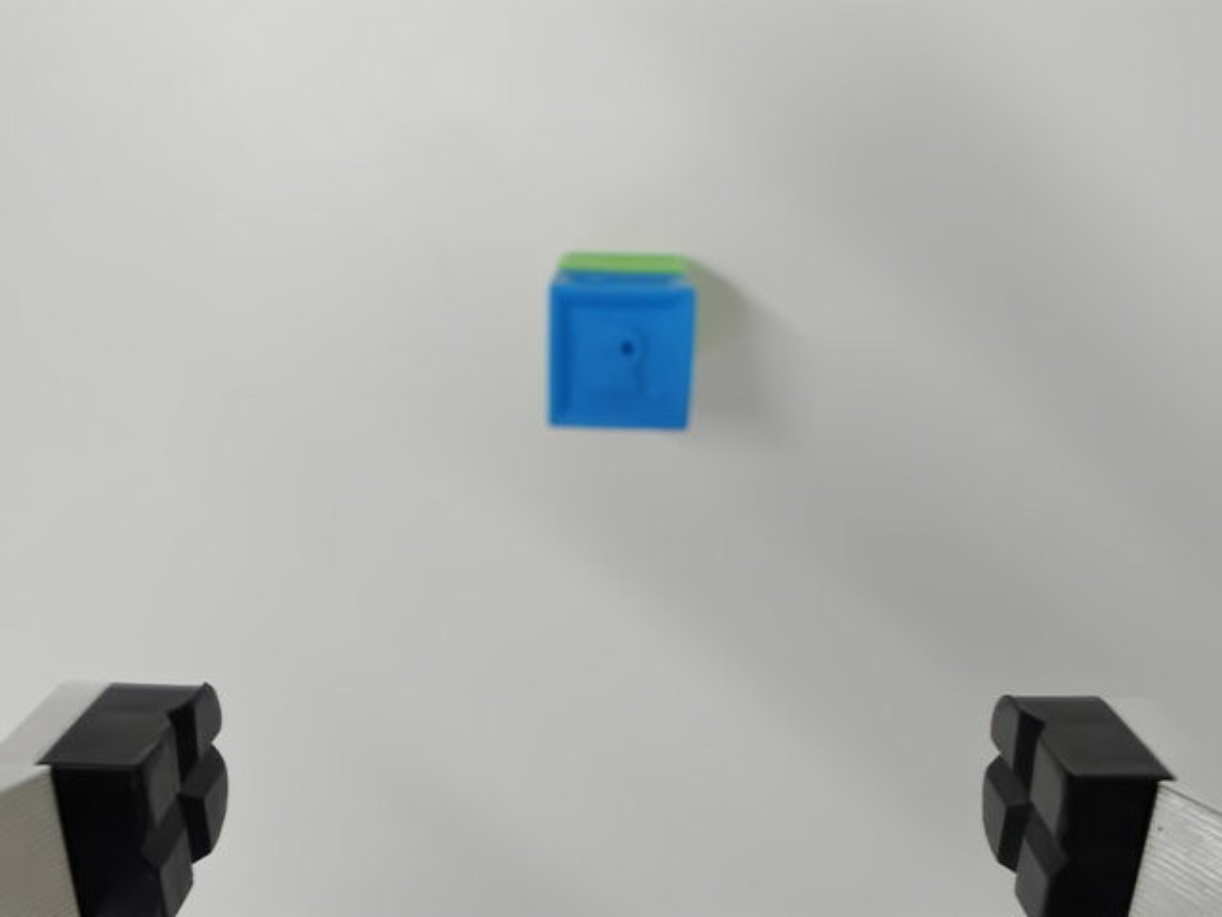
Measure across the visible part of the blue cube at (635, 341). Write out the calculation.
True size ≈ 5.3 cm
Opposite edges: (550, 341), (694, 341)
Size in pixels = 694 − 550 = 144 px
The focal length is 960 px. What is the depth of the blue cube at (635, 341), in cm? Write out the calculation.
Depth = focal length × true size ÷ size in pixels = 960 × 5.3 ÷ 144 = 35.3 cm
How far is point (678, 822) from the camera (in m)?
0.531
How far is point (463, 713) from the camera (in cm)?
51.4
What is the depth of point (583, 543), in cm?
48.7
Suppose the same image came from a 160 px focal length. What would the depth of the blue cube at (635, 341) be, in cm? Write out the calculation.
Depth = focal length × true size ÷ size in pixels = 160 × 5.3 ÷ 144 = 5.9 cm
